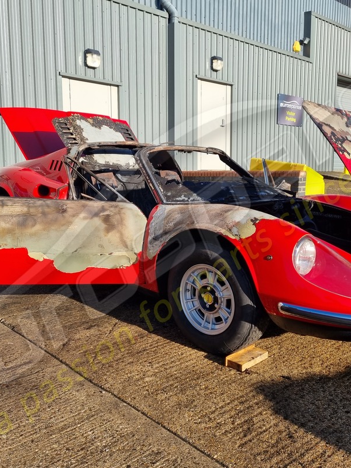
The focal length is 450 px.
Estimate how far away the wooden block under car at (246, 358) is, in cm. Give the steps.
Edges: (228, 367), (265, 350)
Physical span ≈ 23.1 cm
Apparent span = √((265 - 228)² + (367 - 350)²) = 41 px
Depth = focal length × physical span / apparent span = 450 × 23.1 / 41 = 253.5 cm
